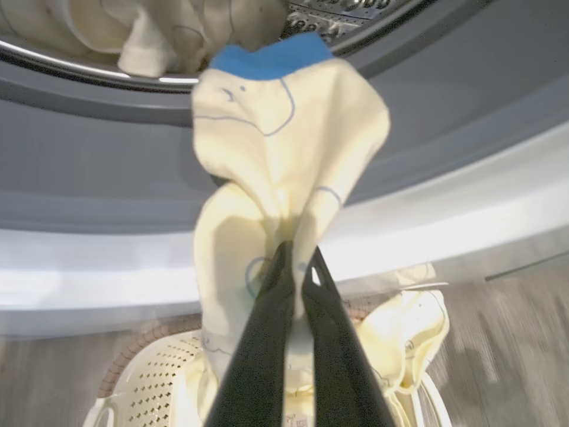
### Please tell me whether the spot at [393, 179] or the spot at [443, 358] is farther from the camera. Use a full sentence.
Out of the spot at [393, 179] and the spot at [443, 358], the one further from the camera is the spot at [443, 358].

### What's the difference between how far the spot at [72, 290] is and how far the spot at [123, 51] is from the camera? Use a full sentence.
The depth offset of the spot at [72, 290] relative to the spot at [123, 51] is 32mm.

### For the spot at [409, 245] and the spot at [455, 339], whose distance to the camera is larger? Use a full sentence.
Of the spot at [409, 245] and the spot at [455, 339], the more distant from the viewpoint is the spot at [455, 339].

